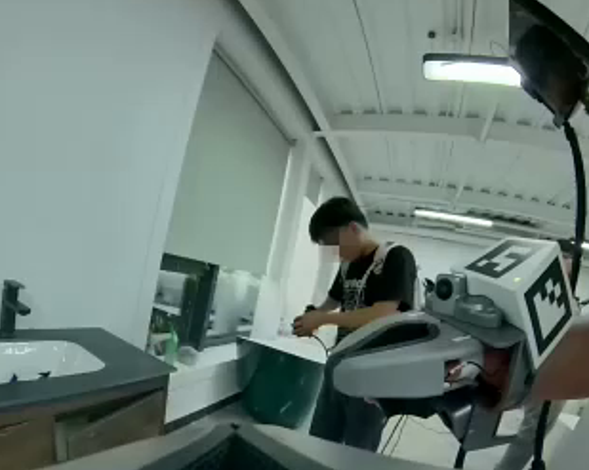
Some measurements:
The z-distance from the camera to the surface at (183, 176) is 1.54 m.
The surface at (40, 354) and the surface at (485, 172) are 4.01 m apart.
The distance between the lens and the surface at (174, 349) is 1.48 m.
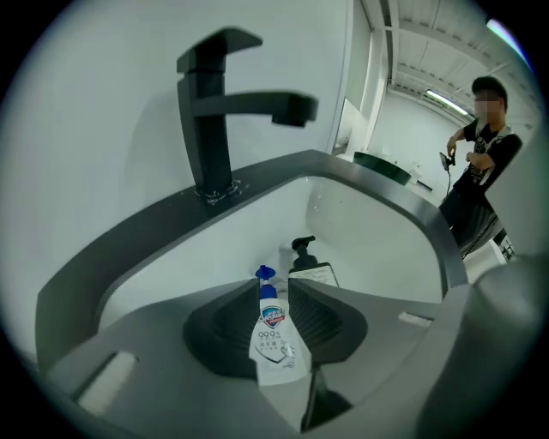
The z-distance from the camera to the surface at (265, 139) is 0.26 m.
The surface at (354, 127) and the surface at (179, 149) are 2.13 m apart.
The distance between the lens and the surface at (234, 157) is 0.22 m.
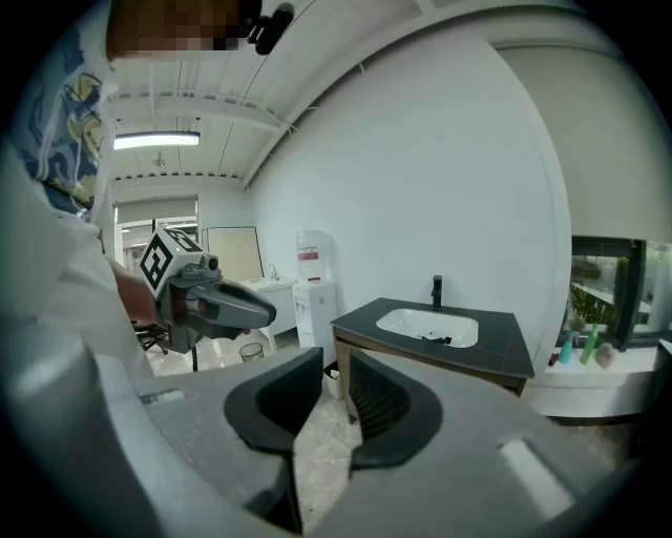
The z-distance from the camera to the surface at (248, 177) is 2.46 m.
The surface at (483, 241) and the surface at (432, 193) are 0.36 m apart.
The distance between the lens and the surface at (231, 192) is 2.64 m.
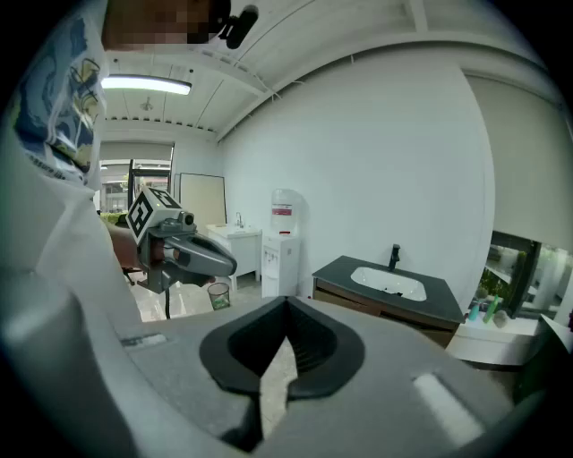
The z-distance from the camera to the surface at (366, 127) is 0.80 m.
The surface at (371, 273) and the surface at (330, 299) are 0.37 m apart.
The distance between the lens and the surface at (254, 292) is 1.60 m.
